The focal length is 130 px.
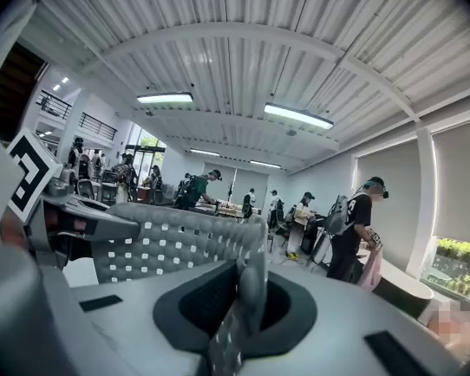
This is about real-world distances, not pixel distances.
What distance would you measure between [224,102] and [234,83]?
1.920ft

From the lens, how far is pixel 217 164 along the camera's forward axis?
5196 millimetres

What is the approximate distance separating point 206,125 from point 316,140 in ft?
9.546

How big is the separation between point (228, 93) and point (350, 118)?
2323mm

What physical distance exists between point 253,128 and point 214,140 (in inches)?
84.43

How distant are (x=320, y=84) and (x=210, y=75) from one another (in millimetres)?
1701

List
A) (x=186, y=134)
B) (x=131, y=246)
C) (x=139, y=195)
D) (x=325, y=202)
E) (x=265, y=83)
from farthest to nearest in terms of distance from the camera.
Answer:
(x=186, y=134)
(x=139, y=195)
(x=325, y=202)
(x=265, y=83)
(x=131, y=246)

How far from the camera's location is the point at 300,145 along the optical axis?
3518mm

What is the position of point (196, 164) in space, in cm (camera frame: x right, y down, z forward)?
(-157.3, -97.9, 524.2)

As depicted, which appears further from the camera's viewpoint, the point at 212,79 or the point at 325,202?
the point at 325,202

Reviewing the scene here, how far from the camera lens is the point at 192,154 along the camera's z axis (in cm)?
522.0

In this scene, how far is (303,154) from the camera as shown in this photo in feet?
13.349

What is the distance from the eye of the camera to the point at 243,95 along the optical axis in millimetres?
2144

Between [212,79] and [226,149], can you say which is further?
[226,149]

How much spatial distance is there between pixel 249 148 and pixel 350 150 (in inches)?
127.09

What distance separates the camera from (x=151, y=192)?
12.706ft

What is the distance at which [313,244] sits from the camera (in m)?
2.873

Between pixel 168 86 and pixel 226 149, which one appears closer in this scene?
pixel 168 86

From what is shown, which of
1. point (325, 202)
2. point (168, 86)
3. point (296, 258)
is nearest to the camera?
point (168, 86)

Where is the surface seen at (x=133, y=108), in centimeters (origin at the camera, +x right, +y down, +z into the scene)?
(-286.1, -226.4, 289.0)

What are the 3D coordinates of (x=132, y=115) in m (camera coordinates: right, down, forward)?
(-2.859, -2.050, 2.910)

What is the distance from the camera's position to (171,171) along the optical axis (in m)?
5.321

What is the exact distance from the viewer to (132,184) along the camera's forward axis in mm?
2811
